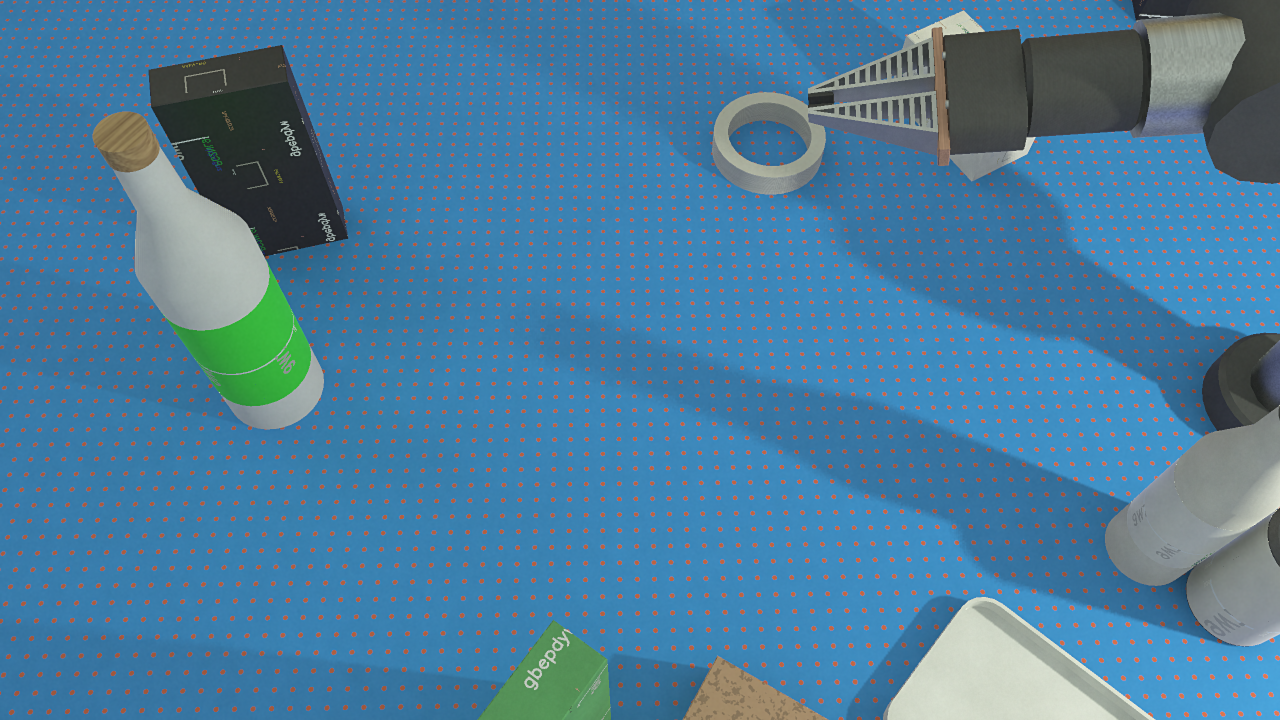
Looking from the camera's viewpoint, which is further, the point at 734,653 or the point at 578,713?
the point at 734,653

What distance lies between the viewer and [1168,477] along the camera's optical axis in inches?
27.63

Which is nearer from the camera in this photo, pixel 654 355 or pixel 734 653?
pixel 734 653

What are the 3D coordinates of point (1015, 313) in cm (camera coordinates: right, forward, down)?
(31.8, 89.2, -3.9)

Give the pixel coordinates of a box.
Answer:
(251, 146)

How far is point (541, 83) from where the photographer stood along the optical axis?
1016mm

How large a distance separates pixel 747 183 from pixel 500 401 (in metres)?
0.301

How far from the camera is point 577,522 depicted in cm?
79.4

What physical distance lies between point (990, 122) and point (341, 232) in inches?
22.32

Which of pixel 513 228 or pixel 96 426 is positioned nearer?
pixel 96 426

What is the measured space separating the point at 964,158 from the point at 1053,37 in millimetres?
395

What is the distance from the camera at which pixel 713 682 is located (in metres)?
0.699

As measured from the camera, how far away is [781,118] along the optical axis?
98.9cm

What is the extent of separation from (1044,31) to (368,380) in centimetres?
74.6

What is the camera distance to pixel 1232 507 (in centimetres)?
65.4

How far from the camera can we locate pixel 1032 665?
0.742 meters

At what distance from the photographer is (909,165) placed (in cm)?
97.1

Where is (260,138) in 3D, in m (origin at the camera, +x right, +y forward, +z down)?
(-0.287, 0.795, -0.167)
